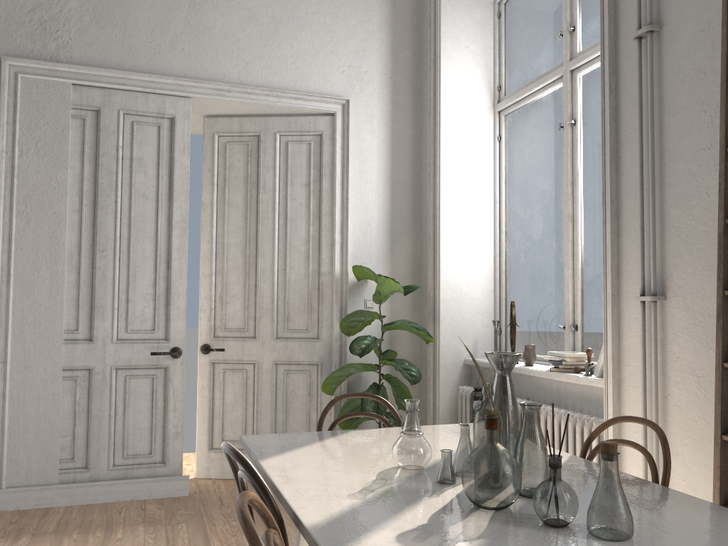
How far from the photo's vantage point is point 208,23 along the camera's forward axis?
15.1 ft

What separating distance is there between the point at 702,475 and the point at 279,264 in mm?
3243

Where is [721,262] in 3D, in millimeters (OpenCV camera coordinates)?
(1281, -56, 2257)

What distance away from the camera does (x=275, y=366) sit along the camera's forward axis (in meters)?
4.83

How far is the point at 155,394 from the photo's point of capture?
4.39 metres

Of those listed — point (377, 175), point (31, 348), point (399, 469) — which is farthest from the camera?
point (377, 175)

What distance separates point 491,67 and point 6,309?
3.88 meters

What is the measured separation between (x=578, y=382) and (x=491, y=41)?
9.31 feet

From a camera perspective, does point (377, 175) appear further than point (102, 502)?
Yes

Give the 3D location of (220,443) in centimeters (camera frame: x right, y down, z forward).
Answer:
(-110, 126, 484)

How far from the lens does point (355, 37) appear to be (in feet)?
16.3

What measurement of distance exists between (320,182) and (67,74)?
1.89 m

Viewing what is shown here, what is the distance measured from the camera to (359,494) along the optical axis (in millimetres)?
1760

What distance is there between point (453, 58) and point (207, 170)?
209 cm

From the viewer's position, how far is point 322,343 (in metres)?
4.80

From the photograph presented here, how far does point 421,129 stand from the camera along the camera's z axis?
5.07 m

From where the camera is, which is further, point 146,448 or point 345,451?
point 146,448

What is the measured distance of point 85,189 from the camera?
431 cm

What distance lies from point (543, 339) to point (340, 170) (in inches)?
77.1

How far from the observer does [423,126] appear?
505 centimetres

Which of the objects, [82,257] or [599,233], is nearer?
[599,233]

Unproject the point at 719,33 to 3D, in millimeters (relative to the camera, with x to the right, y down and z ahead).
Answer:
(1363, -942, 2419)

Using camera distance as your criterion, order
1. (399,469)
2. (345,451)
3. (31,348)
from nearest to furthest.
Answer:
1. (399,469)
2. (345,451)
3. (31,348)
